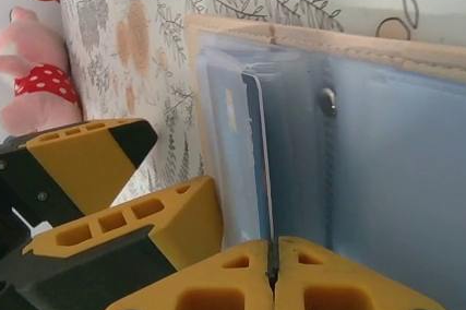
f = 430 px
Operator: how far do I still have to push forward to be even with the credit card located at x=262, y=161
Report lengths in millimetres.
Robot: 20 mm
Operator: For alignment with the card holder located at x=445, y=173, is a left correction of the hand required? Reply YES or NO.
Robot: NO
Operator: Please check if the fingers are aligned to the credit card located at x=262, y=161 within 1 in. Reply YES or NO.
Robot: YES
